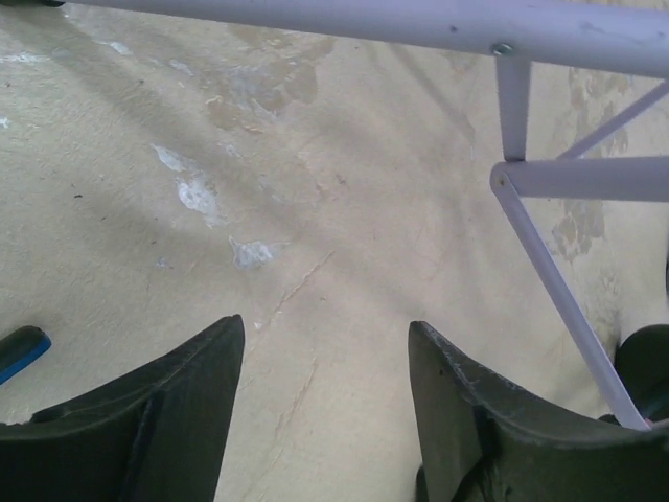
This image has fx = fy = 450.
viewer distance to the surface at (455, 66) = 26.8 cm
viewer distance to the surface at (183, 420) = 9.2 cm
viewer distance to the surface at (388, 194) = 25.2 cm
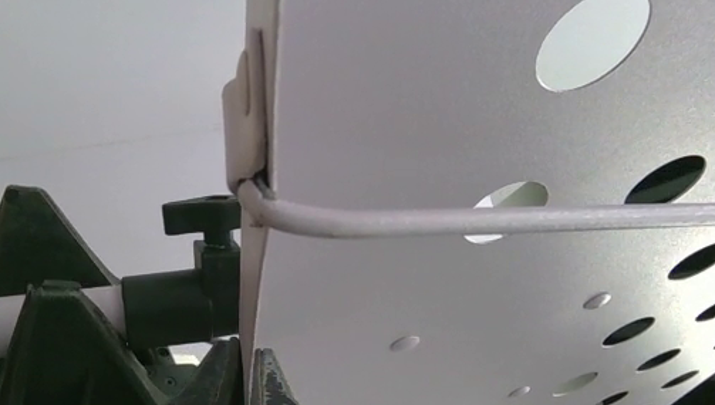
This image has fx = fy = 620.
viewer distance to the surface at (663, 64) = 12.9 cm
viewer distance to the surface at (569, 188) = 14.7 cm
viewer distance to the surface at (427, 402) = 21.0 cm
